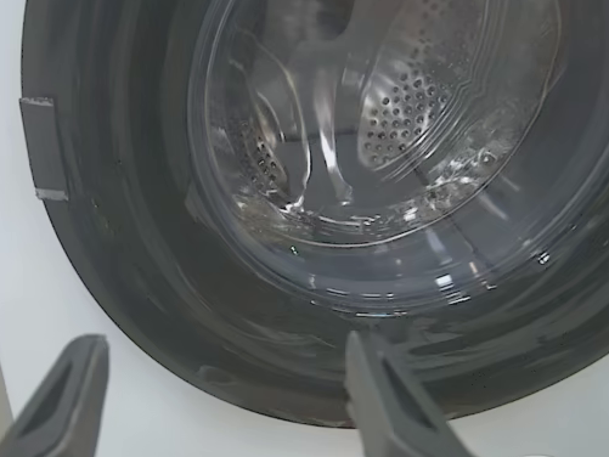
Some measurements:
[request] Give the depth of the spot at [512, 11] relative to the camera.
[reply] 424 millimeters
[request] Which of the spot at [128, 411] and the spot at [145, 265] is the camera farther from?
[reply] The spot at [128, 411]
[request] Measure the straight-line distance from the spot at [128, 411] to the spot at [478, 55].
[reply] 394 millimeters
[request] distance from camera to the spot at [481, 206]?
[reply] 486 millimeters
